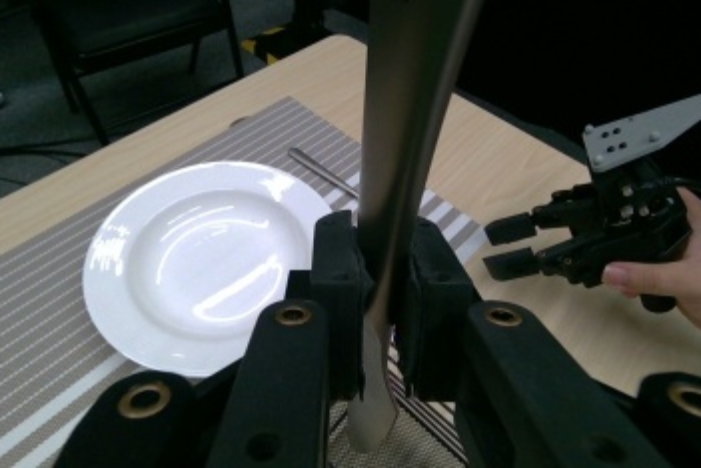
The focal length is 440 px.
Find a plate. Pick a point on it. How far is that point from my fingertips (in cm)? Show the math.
Where the fingertips would meet: pixel (374, 257), depth ~ 11.4 cm
Plate: pixel (192, 259), depth ~ 38.6 cm
Ahead = object depth - fingertip depth = 38.6 - 11.4 = 27.2 cm
Right of the fingertips ~ -13.9 cm
Down from the fingertips ~ 2.0 cm
Distance = sqrt(ahead**2 + right**2 + down**2) = sqrt(27.2**2 + (-13.9)**2 + 2.0**2) = 30.6 cm
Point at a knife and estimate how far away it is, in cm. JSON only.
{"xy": [404, 139], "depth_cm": 6.8}
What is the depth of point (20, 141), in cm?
133.3
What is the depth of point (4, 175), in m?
1.253
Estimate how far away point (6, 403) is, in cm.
31.1
